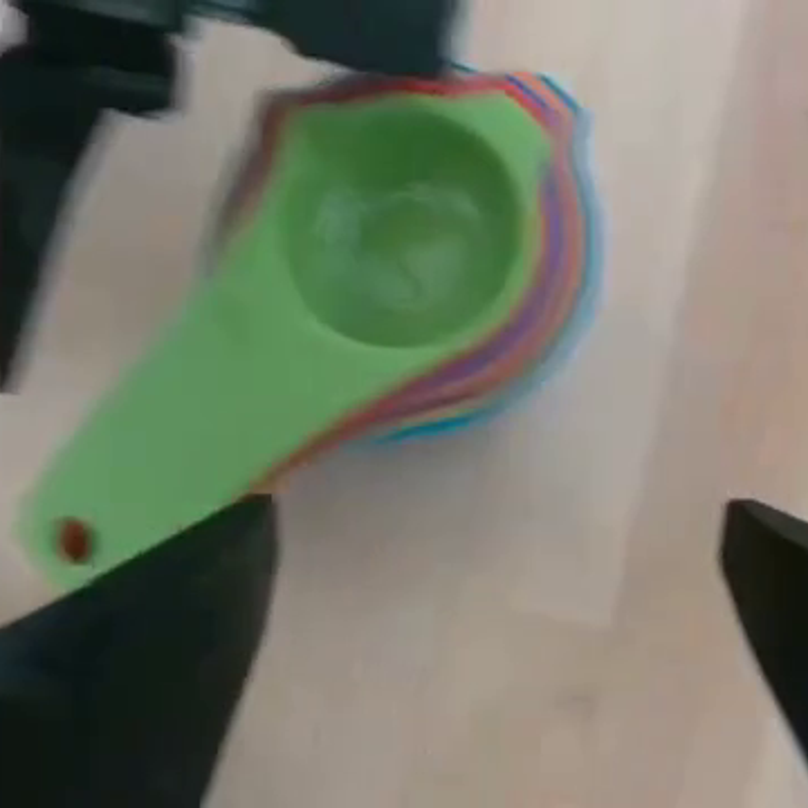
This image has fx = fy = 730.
Q1. Q: fingertip offset to the measuring cups located at (387, 268) in gripper frame (cm)? No need to be exact. Return JSON. Positive means right and up and forward.
A1. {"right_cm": -2, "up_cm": 3, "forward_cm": 6}

